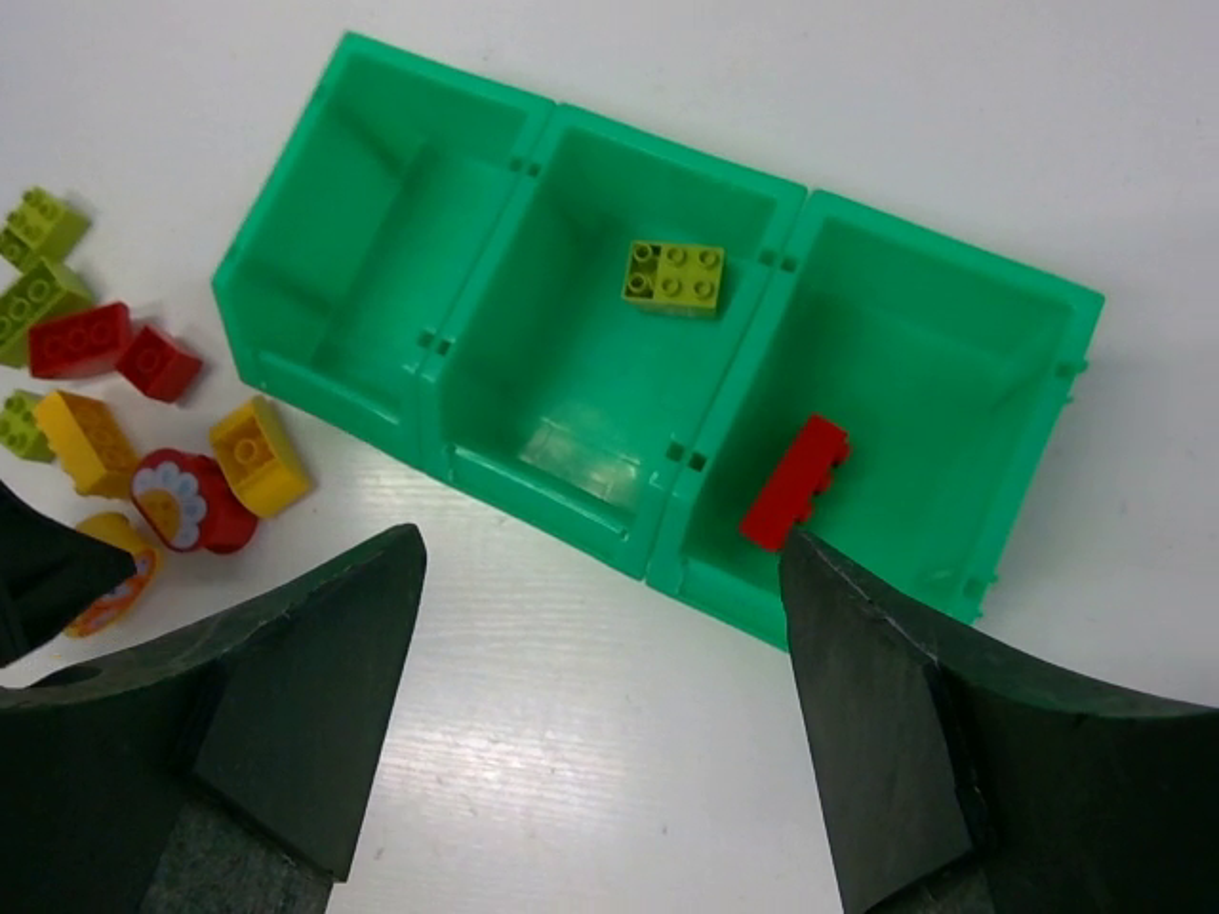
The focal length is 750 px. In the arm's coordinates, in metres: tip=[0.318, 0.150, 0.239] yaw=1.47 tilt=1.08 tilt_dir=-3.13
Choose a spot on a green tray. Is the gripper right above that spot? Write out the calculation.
Green tray: pixel (629, 547)
Where the gripper would land: (704, 576)
Error right in the image ≈ -0.032 m
Error up in the image ≈ 0.013 m
Image right, in the arm's axes = (cos(yaw), sin(yaw)) = (cos(1.47), sin(1.47)) = (0.101, 0.995)
Image up, in the arm's axes = (-sin(yaw), cos(yaw)) = (-0.995, 0.101)
Move = error right · image right + error up · image up = -0.032 · (0.101, 0.995) + 0.013 · (-0.995, 0.101) = (-0.016, -0.031) m
Target = tip + move = (0.318, 0.150) + (-0.016, -0.031) = (0.302, 0.119) m
Length of the move = √((-0.016)² + (-0.031)²) = 0.035 m
Lined up (within 0.02 m)? 0.035 ≥ 0.02, so no
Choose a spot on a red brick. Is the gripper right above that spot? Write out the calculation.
Red brick: pixel (793, 478)
Where the gripper would land: (704, 576)
Error right in the image ≈ 0.038 m
Error up in the image ≈ 0.043 m
Image right, in the arm's axes = (cos(yaw), sin(yaw)) = (cos(1.47), sin(1.47)) = (0.101, 0.995)
Image up, in the arm's axes = (-sin(yaw), cos(yaw)) = (-0.995, 0.101)
Move = error right · image right + error up · image up = 0.038 · (0.101, 0.995) + 0.043 · (-0.995, 0.101) = (-0.039, 0.042) m
Target = tip + move = (0.318, 0.150) + (-0.039, 0.042) = (0.279, 0.192) m
Length of the move = √((-0.039)² + 0.042²) = 0.057 m
Lined up (within 0.02 m)? 0.057 ≥ 0.02, so no
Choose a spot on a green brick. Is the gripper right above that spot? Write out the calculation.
Green brick: pixel (671, 275)
Where the gripper would land: (704, 576)
Error right in the image ≈ -0.016 m
Error up in the image ≈ 0.145 m
Image right, in the arm's axes = (cos(yaw), sin(yaw)) = (cos(1.47), sin(1.47)) = (0.101, 0.995)
Image up, in the arm's axes = (-sin(yaw), cos(yaw)) = (-0.995, 0.101)
Move = error right · image right + error up · image up = -0.016 · (0.101, 0.995) + 0.145 · (-0.995, 0.101) = (-0.146, -0.001) m
Target = tip + move = (0.318, 0.150) + (-0.146, -0.001) = (0.172, 0.149) m
Length of the move = √((-0.146)² + (-0.001)²) = 0.146 m
Lined up (within 0.02 m)? 0.146 ≥ 0.02, so no
